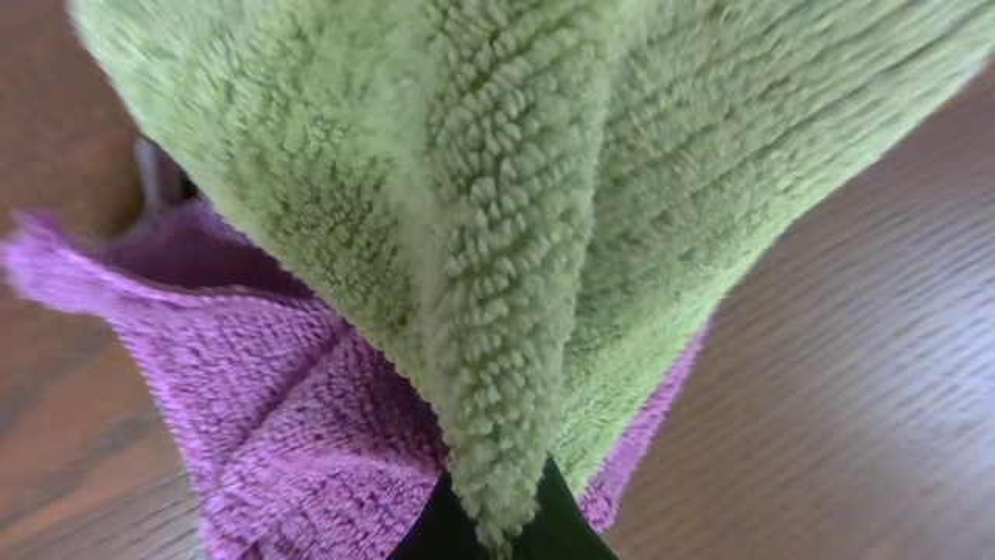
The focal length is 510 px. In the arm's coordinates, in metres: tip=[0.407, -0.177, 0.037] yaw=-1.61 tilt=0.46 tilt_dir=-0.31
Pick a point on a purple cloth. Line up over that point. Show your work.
Purple cloth: at (305, 430)
Going straight down, the gripper lands at: (470, 403)
Error right in the image ~ -0.041 m
Error up in the image ~ -0.002 m
Image right, in the arm's axes = (cos(yaw), sin(yaw)) = (cos(-1.61), sin(-1.61)) = (-0.039, -0.999)
Image up, in the arm's axes = (-sin(yaw), cos(yaw)) = (0.999, -0.039)
Move = error right * image right + error up * image up = -0.041 * (-0.039, -0.999) + (-0.002) * (0.999, -0.039) = (0.000, 0.041) m
Goal = tip + move = (0.407, -0.177) + (0.000, 0.041) = (0.407, -0.136) m
Length of the move = sqrt(0.000**2 + 0.041**2) = 0.041 m
Already lined up (within 0.02 m)? 0.041 >= 0.02, so no
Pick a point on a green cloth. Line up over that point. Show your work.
Green cloth: at (506, 266)
Going straight down, the gripper lands at: (470, 403)
Error right in the image ~ 0.000 m
Error up in the image ~ 0.036 m
Image right, in the arm's axes = (cos(yaw), sin(yaw)) = (cos(-1.61), sin(-1.61)) = (-0.039, -0.999)
Image up, in the arm's axes = (-sin(yaw), cos(yaw)) = (0.999, -0.039)
Move = error right * image right + error up * image up = 0.000 * (-0.039, -0.999) + 0.036 * (0.999, -0.039) = (0.036, -0.001) m
Goal = tip + move = (0.407, -0.177) + (0.036, -0.001) = (0.443, -0.178) m
Length of the move = sqrt(0.036**2 + (-0.001)**2) = 0.036 m
Already lined up (within 0.02 m)? 0.036 >= 0.02, so no
